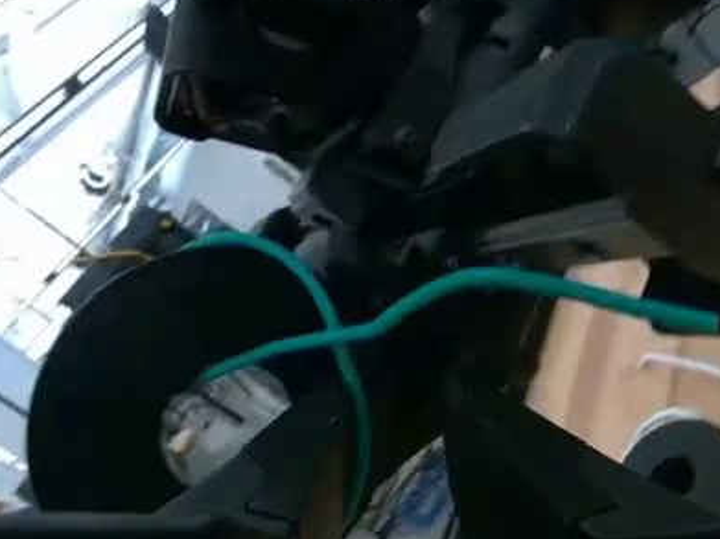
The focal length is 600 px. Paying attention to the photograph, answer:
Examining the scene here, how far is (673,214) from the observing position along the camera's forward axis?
0.08 m

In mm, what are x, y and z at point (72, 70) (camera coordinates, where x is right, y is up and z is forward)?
(-1655, 1141, 3421)

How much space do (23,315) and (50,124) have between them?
1104 mm

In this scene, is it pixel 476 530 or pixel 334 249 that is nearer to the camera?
pixel 476 530

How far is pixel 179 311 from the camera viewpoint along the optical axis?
103mm

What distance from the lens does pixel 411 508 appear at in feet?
6.72

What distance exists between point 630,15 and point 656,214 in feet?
0.43

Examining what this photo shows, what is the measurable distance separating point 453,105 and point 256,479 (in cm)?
10.7

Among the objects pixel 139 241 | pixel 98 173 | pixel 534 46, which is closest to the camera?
pixel 534 46

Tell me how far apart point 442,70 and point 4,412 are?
306.5 centimetres

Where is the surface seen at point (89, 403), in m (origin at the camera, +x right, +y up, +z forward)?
(-0.045, -0.023, 0.098)

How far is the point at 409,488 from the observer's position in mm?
2153

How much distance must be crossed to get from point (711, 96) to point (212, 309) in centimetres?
56.4

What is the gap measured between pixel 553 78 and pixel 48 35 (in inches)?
157.21

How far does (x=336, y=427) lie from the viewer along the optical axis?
7.8 centimetres

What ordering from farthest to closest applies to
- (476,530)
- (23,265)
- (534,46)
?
(23,265) → (534,46) → (476,530)

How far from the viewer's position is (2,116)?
3.17 meters

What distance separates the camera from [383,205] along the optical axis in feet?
0.47

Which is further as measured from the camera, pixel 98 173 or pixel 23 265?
pixel 98 173

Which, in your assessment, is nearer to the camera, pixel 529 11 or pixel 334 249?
pixel 334 249

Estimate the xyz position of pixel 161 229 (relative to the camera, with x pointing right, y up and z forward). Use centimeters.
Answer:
(-85.3, 17.1, 254.1)

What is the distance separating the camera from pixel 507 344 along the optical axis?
0.443ft

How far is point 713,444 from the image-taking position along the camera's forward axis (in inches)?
10.83
